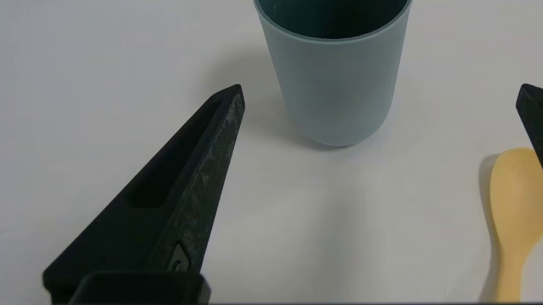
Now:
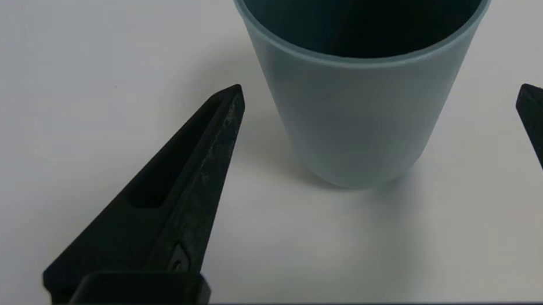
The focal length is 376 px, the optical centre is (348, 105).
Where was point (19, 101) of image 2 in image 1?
[72, 95]
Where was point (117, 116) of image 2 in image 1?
[151, 104]
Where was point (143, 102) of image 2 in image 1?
[171, 93]
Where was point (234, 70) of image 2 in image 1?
[241, 67]
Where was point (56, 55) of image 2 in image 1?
[98, 60]
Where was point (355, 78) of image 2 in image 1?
[330, 49]
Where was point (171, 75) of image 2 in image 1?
[192, 72]
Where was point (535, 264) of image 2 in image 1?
[469, 194]
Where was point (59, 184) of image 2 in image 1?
[111, 154]
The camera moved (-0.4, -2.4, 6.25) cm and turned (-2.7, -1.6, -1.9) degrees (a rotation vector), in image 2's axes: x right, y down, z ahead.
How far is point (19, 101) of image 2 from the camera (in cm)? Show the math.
Same point in image 1: (72, 95)
Lens distortion: small
Without the rotation = (72, 95) rotated by (2.7, 1.6, 1.9) degrees = (88, 69)
Disparity in x = 88 - 19 = 69 px
Pixels from centre = 88 - 348 = -260 px
Depth = (focal length × move right - pixels from centre × move ahead) / disparity = (376 × (-0.4) - (-260) × 6.25) / 69 = (-150.4 - (-1625)) / 69 = 1474.6 / 69 = 21.4 cm
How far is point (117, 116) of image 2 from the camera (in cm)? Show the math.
Same point in image 1: (151, 104)
Lens distortion: small
Without the rotation = (151, 104) rotated by (2.7, 1.6, 1.9) degrees = (164, 80)
Disparity in x = 164 - 117 = 47 px
Pixels from centre = 164 - 348 = -184 px
Depth = (focal length × move right - pixels from centre × move ahead) / disparity = (376 × (-0.4) - (-184) × 6.25) / 47 = (-150.4 - (-1150)) / 47 = 999.6 / 47 = 21.3 cm
